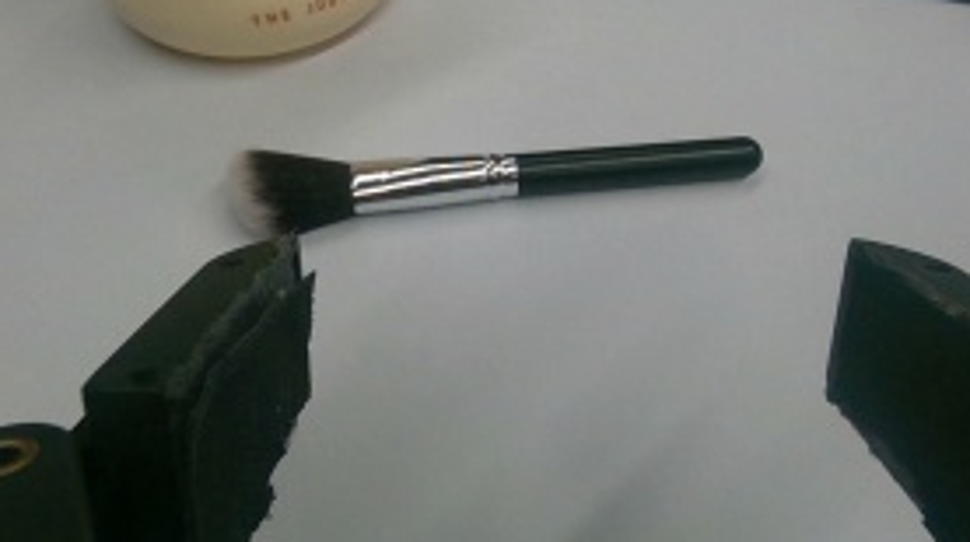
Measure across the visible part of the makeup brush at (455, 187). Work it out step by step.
True size: about 13.9 cm
Edges: (233, 194), (716, 180)
Size in the image = sqrt((716 - 233)^2 + (194 - 180)^2) = 483 px
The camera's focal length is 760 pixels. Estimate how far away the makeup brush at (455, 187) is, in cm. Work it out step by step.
Distance = focal length * true size / size in the image = 760 * 13.9 / 483 = 21.9 cm
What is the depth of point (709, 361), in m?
0.191
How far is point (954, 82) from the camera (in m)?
0.266
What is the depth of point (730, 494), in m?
0.170
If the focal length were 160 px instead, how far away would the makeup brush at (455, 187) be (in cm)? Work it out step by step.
Distance = focal length * true size / size in the image = 160 * 13.9 / 483 = 4.6 cm
